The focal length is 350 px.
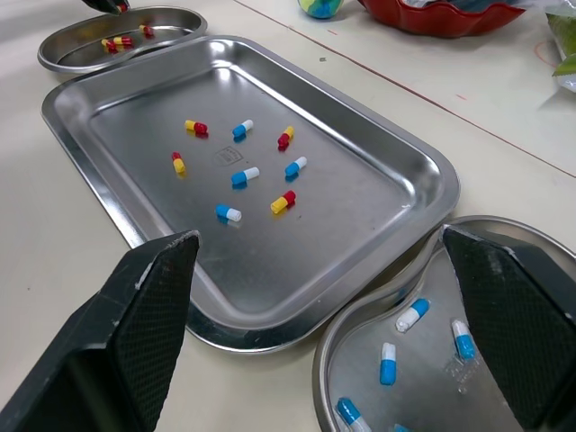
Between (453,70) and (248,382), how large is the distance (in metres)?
0.372

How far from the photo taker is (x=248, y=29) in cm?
43.5

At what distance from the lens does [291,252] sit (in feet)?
0.739

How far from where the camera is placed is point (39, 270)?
0.210 m

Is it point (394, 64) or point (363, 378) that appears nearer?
point (363, 378)

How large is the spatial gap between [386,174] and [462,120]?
0.109 meters

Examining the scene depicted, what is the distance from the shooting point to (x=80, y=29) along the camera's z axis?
39.1 cm

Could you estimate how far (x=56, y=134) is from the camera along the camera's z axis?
25.8 centimetres

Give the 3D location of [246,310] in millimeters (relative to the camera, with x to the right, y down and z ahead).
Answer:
(-24, 53, 198)

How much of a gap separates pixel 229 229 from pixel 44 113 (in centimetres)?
18.3

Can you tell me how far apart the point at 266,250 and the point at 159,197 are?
0.300 feet

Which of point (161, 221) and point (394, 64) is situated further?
point (394, 64)

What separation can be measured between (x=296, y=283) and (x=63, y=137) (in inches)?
8.00

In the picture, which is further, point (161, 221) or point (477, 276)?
point (161, 221)

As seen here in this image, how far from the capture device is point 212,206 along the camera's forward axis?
0.819 feet

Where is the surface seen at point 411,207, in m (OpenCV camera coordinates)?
(0.087, -0.006, 0.248)

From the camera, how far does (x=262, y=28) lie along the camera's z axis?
43.8 centimetres

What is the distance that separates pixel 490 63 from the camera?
15.24 inches

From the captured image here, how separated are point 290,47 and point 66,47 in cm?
24.8

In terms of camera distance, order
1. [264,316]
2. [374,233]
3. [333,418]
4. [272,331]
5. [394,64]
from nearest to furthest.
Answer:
1. [333,418]
2. [272,331]
3. [264,316]
4. [374,233]
5. [394,64]

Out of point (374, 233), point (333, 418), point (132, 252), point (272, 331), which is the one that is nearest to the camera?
point (132, 252)

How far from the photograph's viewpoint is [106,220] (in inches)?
9.31

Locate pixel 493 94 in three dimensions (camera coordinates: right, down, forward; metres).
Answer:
(0.204, -0.121, 0.346)
